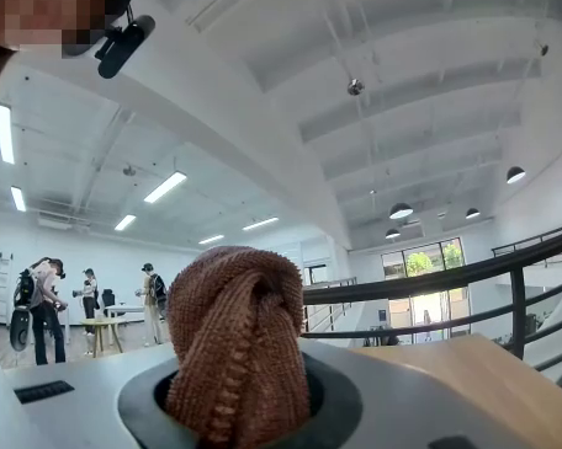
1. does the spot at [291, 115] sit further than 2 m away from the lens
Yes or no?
Yes.
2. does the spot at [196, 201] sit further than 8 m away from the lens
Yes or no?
No.
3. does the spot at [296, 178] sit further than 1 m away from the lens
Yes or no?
Yes.
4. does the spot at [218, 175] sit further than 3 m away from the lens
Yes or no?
Yes.
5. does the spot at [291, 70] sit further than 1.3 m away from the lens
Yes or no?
Yes.
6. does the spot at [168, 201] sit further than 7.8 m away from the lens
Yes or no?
No.
